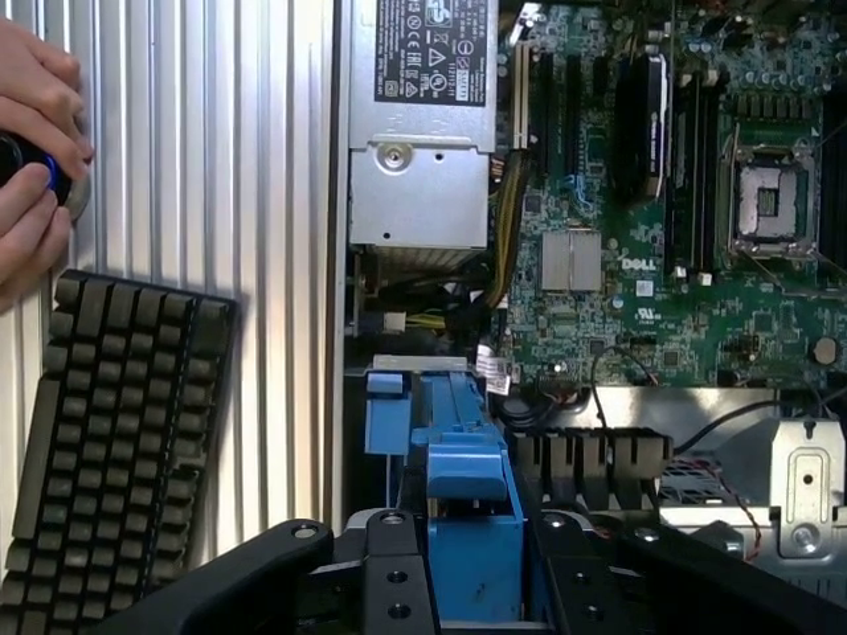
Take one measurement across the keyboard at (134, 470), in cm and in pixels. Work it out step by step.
Actual size ≈ 12.1 cm
Opposite edges: (27, 450), (202, 483)
Size in the image = √((202 − 27)² + (483 − 450)²) = 178 px
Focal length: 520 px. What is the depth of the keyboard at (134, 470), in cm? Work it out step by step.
Depth = focal length × actual size ÷ size in the image = 520 × 12.1 ÷ 178 = 35.3 cm
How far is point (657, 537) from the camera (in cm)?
10.6
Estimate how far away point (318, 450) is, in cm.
41.0
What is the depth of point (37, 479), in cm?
36.2
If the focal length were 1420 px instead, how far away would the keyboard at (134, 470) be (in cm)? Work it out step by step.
Depth = focal length × actual size ÷ size in the image = 1420 × 12.1 ÷ 178 = 96.5 cm
